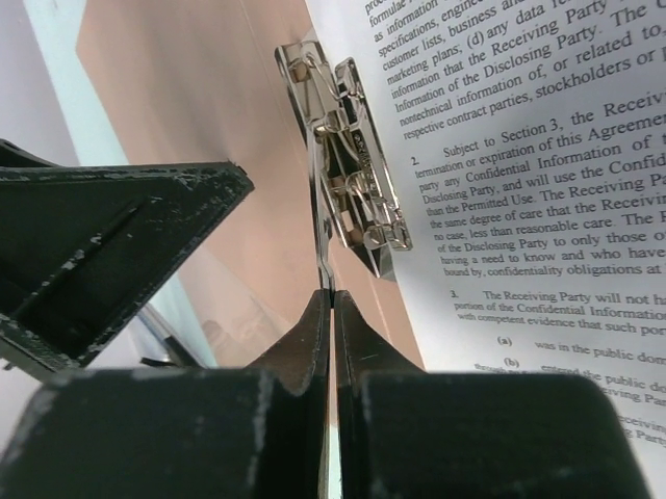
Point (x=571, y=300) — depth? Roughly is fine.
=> 5 inches
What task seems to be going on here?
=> The gripper seems to be working the lever of a metal clip beside a printed document.
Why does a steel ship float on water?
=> It floats because its hull pushes aside water weighing as much as the ship.
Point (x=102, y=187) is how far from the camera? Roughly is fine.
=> 5 inches
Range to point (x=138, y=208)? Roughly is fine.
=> 5 inches
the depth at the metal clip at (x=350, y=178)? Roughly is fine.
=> 6 inches
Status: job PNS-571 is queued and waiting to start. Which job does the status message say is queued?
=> The queued job is PNS-571.
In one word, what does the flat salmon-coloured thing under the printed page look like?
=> Folder
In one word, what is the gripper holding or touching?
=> Clip
